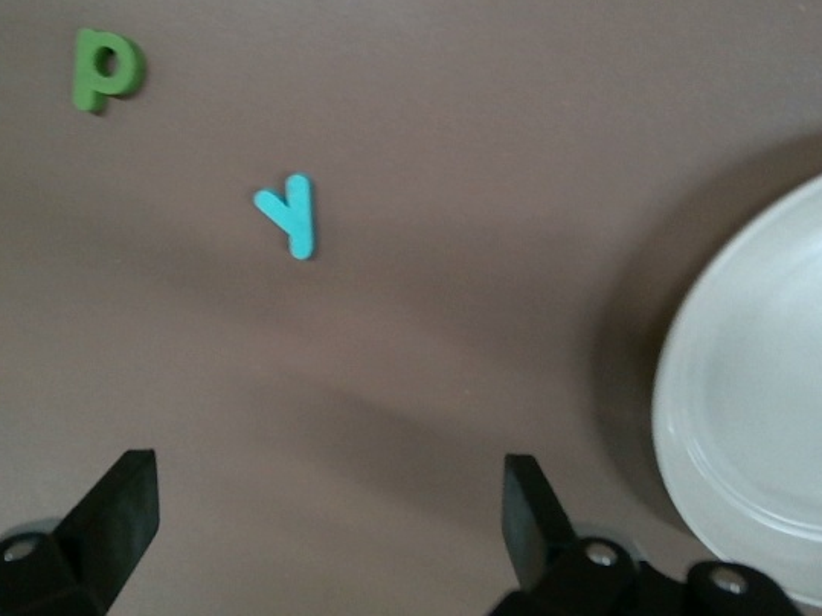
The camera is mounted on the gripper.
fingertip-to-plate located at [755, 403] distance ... 19.0 centimetres
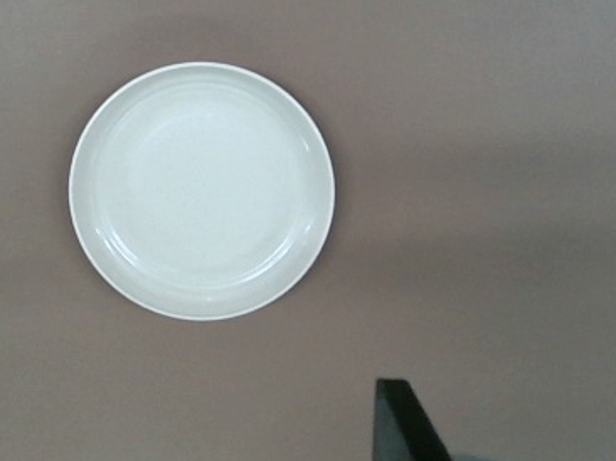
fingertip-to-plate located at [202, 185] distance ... 34.4 centimetres
